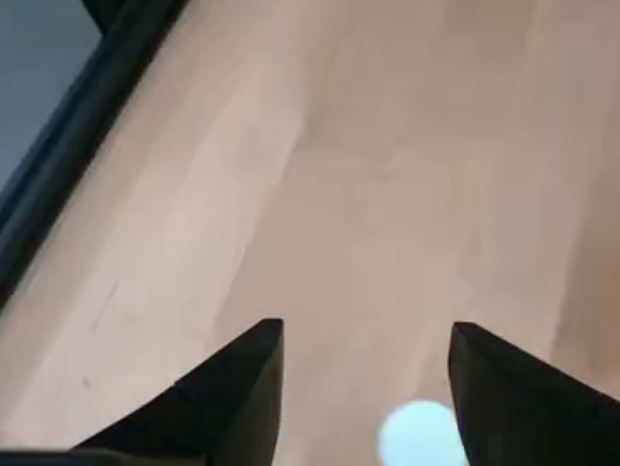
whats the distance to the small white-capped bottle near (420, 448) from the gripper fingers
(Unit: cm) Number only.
7.2
